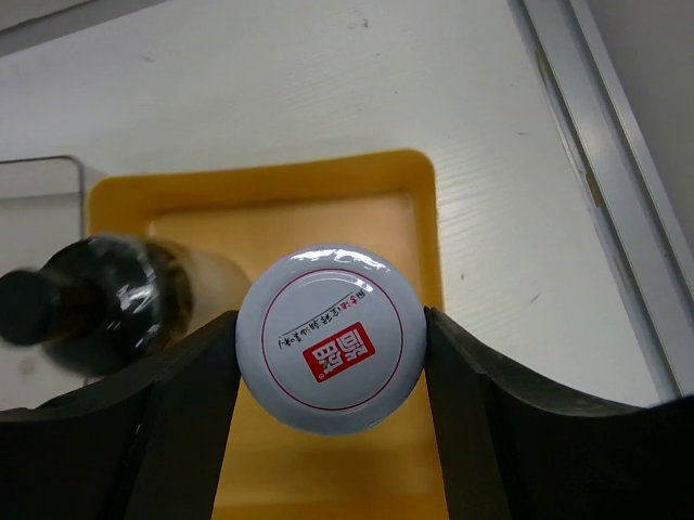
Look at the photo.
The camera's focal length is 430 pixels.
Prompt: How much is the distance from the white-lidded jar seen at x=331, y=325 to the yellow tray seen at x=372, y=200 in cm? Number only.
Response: 14.9

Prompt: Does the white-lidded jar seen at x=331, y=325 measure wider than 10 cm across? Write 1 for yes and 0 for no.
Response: 0

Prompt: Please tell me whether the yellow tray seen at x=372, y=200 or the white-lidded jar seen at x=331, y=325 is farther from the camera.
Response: yellow tray

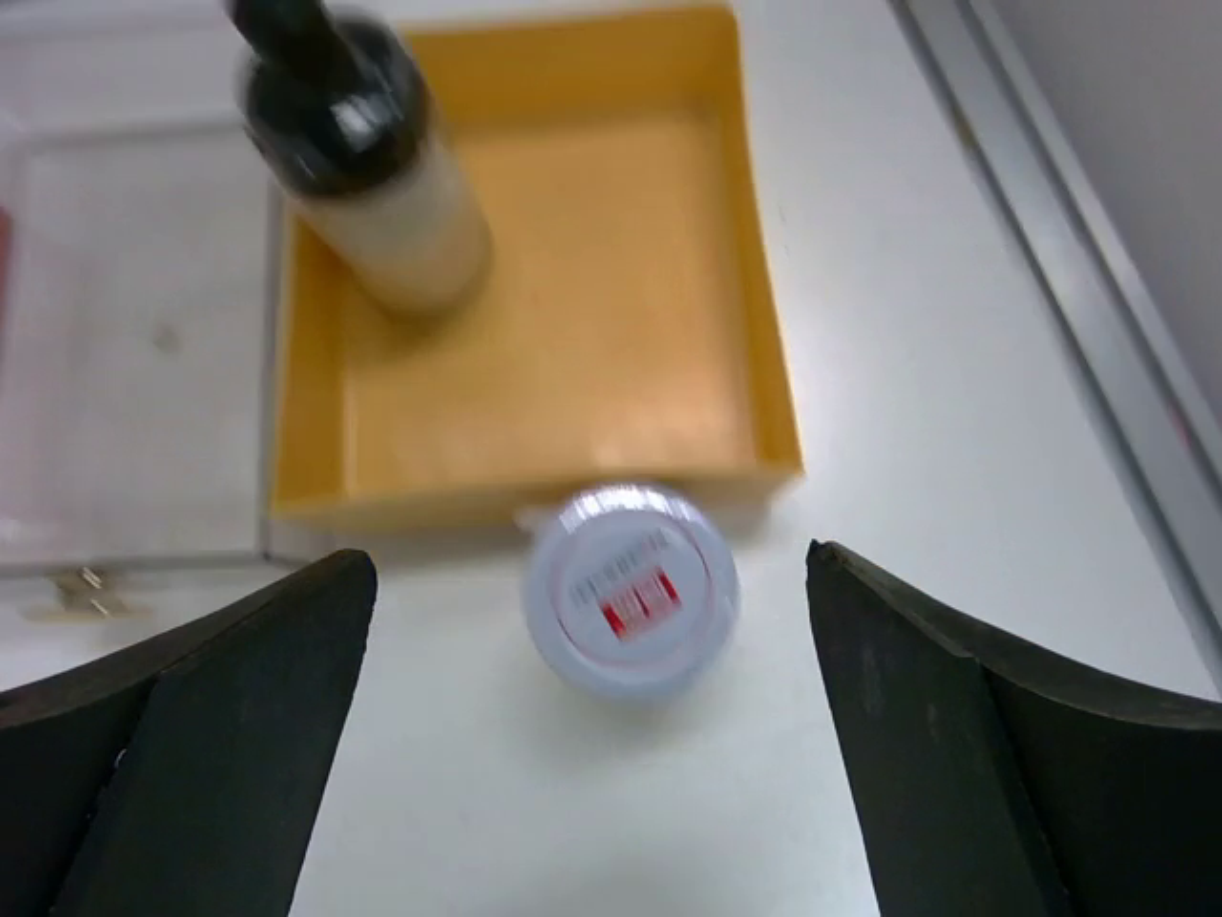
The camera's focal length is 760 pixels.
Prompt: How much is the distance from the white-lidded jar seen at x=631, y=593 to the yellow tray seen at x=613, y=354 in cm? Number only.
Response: 14.5

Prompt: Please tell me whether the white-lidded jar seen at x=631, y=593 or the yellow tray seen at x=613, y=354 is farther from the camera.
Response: yellow tray

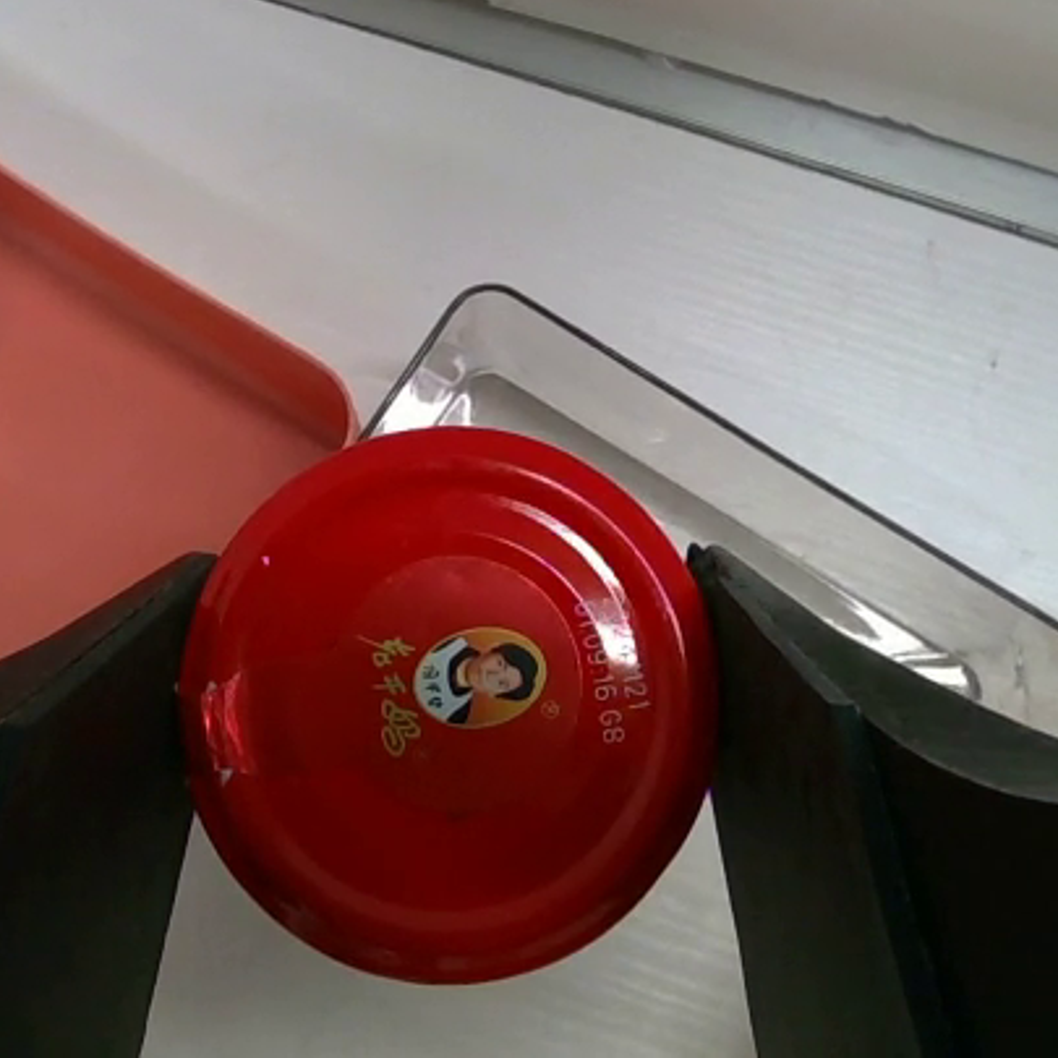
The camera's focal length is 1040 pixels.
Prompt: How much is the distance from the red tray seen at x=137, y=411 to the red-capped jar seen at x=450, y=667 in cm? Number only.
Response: 17.8

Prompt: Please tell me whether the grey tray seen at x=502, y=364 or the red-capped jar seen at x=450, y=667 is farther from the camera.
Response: grey tray

